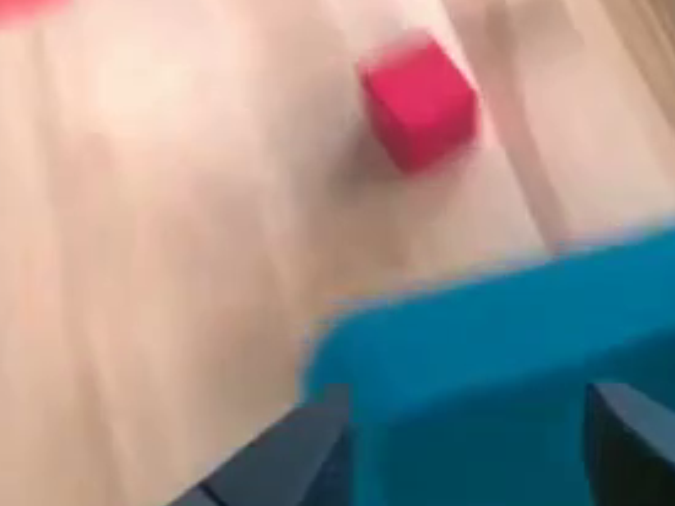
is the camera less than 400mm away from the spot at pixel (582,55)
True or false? True.
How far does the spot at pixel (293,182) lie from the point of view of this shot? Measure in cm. Around 28.5cm.
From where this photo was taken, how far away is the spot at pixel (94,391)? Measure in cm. Around 26.2cm.
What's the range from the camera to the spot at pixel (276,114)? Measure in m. Around 0.297m.
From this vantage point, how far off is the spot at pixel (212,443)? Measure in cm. Around 25.1cm.
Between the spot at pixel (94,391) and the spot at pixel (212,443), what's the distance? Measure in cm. Around 4.3cm.
